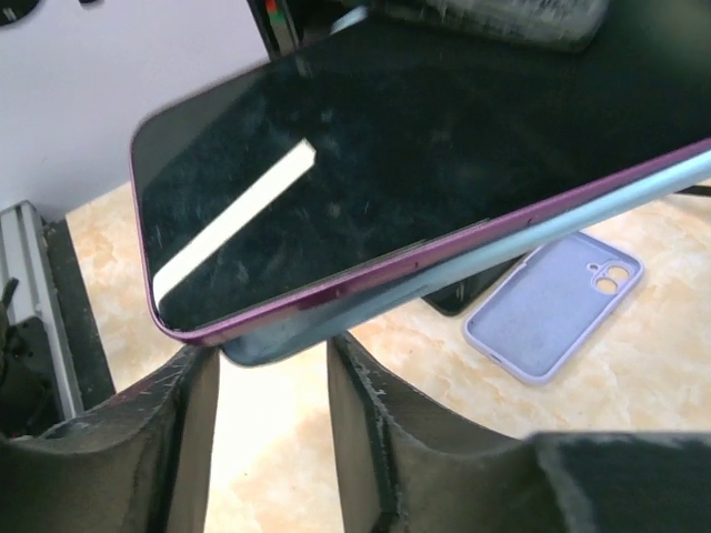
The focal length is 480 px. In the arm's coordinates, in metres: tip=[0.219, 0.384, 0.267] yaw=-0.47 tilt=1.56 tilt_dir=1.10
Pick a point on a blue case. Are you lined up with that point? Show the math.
Blue case: pixel (294, 339)
Going straight down, the gripper lands at: (275, 335)
Error right in the picture ≈ 0.012 m
Error up in the picture ≈ -0.022 m
Picture right, in the arm's axes = (cos(yaw), sin(yaw)) = (cos(-0.47), sin(-0.47)) = (0.892, -0.453)
Picture up, in the arm's axes = (-sin(yaw), cos(yaw)) = (0.453, 0.892)
Move = error right * picture right + error up * picture up = 0.012 * (0.892, -0.453) + (-0.022) * (0.453, 0.892) = (0.001, -0.025) m
Target = tip + move = (0.219, 0.384) + (0.001, -0.025) = (0.220, 0.359) m
Distance to move = sqrt(0.001^2 + (-0.025)^2) = 0.025 m
Lined up (within 0.02 m)? 0.025 >= 0.02, so no
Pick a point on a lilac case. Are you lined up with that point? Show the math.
Lilac case: pixel (556, 304)
Going straight down, the gripper lands at: (275, 335)
Error right in the picture ≈ 0.188 m
Error up in the picture ≈ 0.151 m
Picture right, in the arm's axes = (cos(yaw), sin(yaw)) = (cos(-0.47), sin(-0.47)) = (0.892, -0.453)
Picture up, in the arm's axes = (-sin(yaw), cos(yaw)) = (0.453, 0.892)
Move = error right * picture right + error up * picture up = 0.188 * (0.892, -0.453) + 0.151 * (0.453, 0.892) = (0.236, 0.050) m
Target = tip + move = (0.219, 0.384) + (0.236, 0.050) = (0.455, 0.434) m
Distance to move = sqrt(0.236^2 + 0.050^2) = 0.241 m
Lined up (within 0.02 m)? 0.241 >= 0.02, so no
